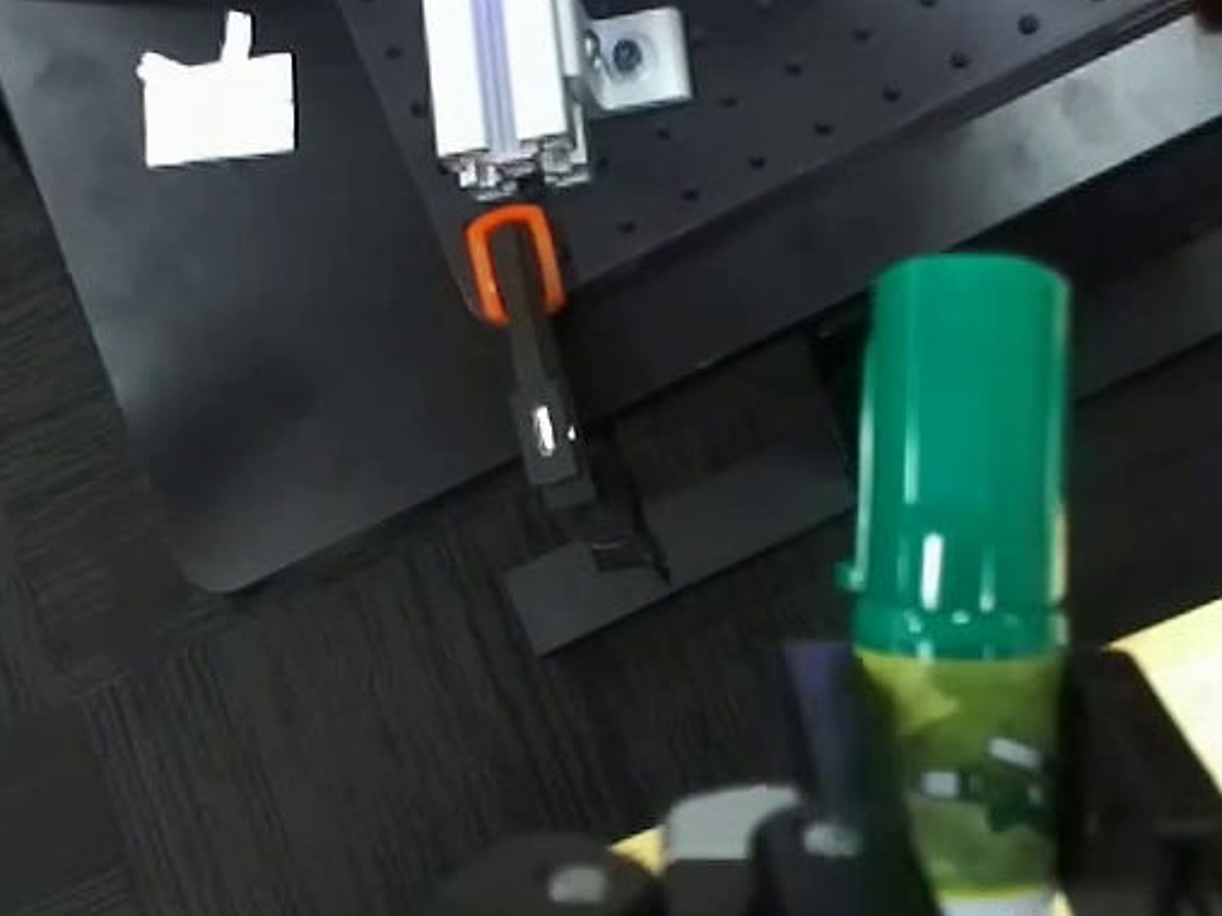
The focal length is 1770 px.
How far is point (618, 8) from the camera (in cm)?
62.5
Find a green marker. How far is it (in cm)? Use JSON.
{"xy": [955, 574], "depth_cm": 15.7}
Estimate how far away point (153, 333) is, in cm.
65.8
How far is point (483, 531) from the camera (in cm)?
136.8
